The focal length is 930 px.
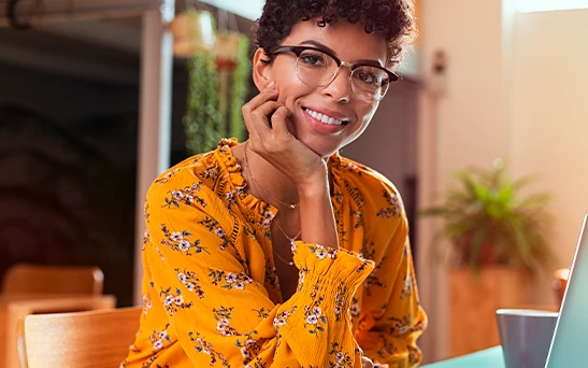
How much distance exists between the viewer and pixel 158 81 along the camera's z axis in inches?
160

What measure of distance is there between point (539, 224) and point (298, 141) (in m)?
5.27

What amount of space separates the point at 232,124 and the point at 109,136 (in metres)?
1.37

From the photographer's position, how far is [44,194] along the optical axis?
18.1ft

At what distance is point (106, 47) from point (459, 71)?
107 inches

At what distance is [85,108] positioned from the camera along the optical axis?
5.47m

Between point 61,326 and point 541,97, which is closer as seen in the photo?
point 61,326

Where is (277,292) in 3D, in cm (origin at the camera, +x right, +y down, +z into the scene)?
(-3, 18, 153)

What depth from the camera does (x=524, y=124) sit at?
21.9ft

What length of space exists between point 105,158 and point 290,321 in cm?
426

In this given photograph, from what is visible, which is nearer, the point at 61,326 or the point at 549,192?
the point at 61,326

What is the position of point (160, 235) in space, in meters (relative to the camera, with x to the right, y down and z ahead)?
(-0.20, 0.08, 1.36)

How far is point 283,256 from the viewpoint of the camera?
1564 millimetres

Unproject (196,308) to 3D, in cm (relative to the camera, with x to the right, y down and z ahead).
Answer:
(-14, 17, 130)

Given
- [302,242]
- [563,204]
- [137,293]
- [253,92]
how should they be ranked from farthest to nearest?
[563,204] > [253,92] > [137,293] > [302,242]

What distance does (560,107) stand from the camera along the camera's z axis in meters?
6.57

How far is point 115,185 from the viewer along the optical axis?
5257 millimetres

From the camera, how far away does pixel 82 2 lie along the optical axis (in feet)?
14.5

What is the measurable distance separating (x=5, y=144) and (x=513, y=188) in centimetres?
316

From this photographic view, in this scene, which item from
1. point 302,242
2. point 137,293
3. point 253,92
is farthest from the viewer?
point 253,92

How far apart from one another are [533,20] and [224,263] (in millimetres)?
5806

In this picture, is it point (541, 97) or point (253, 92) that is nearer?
point (253, 92)

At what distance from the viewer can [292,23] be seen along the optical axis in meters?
1.45
